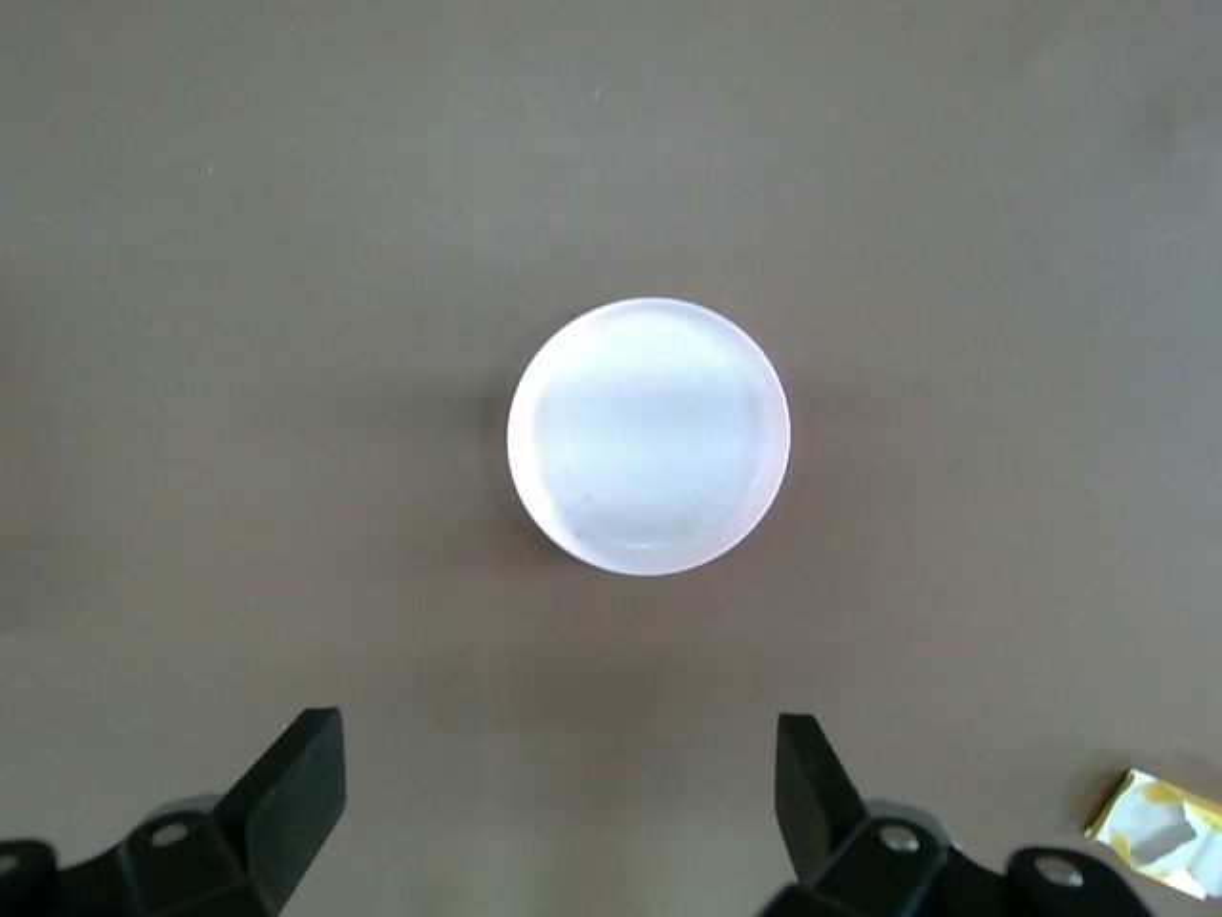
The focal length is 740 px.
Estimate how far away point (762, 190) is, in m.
0.466
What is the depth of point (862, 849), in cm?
10.3
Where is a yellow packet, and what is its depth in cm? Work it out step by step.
Location: (1159, 830)
Edge pixels: (1147, 876), (1184, 789)
Size in pixels = sqrt((1184 - 1147)**2 + (876 - 789)**2) = 95 px
Real size ~ 7.5 cm
Distance = focal length * real size / size in pixels = 740 * 7.5 / 95 = 58.4 cm
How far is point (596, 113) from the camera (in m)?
0.451
